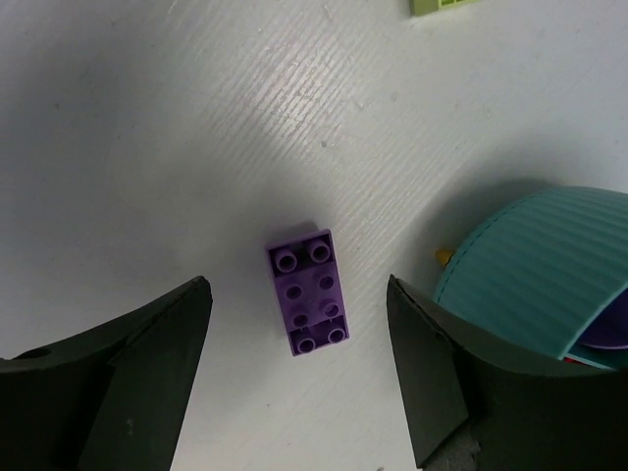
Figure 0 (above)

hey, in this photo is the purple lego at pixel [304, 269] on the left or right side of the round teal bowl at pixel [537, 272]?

left

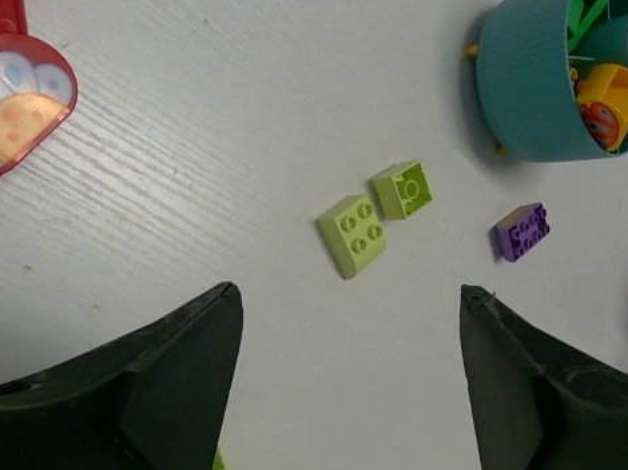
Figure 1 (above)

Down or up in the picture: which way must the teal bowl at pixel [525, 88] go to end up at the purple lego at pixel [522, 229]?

down

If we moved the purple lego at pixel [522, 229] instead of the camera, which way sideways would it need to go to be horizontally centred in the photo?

left

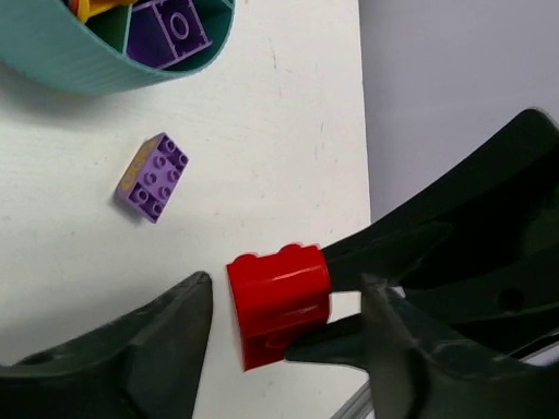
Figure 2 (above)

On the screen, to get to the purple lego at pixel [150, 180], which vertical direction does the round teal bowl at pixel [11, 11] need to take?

down

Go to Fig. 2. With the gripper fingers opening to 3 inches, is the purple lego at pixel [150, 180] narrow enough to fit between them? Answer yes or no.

yes

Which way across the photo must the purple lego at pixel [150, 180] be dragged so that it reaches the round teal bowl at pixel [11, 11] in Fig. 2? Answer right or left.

left

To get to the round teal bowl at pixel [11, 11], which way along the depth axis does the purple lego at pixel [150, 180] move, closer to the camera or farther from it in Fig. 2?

closer

